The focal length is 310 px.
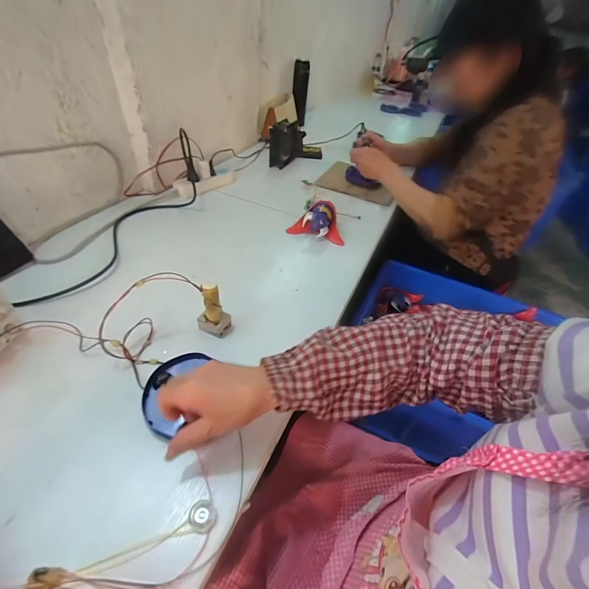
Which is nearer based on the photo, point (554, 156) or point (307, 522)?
point (307, 522)

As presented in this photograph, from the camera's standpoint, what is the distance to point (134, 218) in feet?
2.24

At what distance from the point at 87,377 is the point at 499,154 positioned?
86.3cm

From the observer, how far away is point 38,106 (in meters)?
0.54

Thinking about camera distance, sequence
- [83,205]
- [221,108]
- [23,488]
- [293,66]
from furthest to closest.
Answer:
[293,66]
[221,108]
[83,205]
[23,488]

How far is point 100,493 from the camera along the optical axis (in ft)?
1.09

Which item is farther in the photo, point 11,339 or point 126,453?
point 11,339

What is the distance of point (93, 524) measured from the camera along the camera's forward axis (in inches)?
12.24

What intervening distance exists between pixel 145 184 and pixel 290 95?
2.300 ft

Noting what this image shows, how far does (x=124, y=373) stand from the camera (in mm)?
425

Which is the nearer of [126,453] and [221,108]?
[126,453]

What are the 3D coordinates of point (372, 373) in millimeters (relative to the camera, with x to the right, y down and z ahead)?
(84, 85, 335)

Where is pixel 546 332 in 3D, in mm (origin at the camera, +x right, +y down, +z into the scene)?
(220, 33, 270)

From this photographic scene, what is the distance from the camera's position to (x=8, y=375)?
16.02 inches

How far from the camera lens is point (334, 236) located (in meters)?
0.70

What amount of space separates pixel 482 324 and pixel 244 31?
0.90 m

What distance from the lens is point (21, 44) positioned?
485mm

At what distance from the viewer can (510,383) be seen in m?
0.27

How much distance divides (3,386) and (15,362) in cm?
3.7

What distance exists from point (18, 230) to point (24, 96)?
22.6cm

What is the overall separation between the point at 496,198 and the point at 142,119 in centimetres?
81.4

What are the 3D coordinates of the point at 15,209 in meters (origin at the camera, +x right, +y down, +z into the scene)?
(-0.499, -0.152, 0.554)

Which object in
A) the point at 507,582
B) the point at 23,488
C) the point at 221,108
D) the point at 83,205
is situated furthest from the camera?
the point at 221,108
